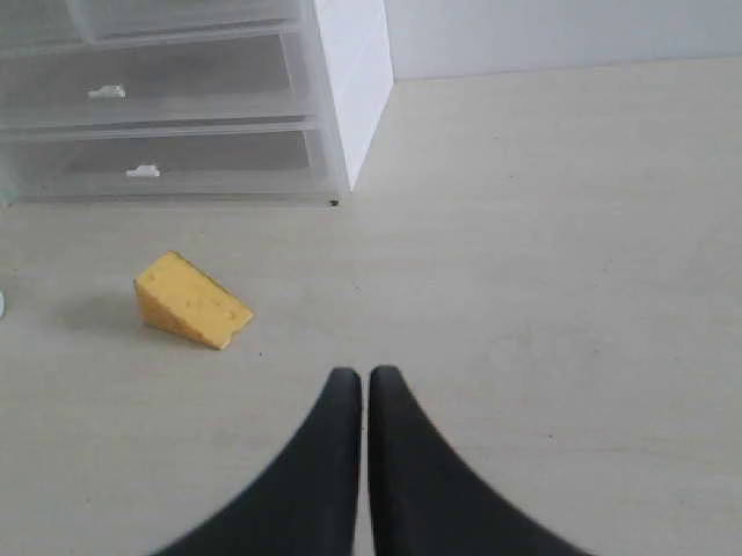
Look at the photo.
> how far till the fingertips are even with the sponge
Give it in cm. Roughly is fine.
23 centimetres
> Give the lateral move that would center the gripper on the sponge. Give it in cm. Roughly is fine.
11 centimetres left
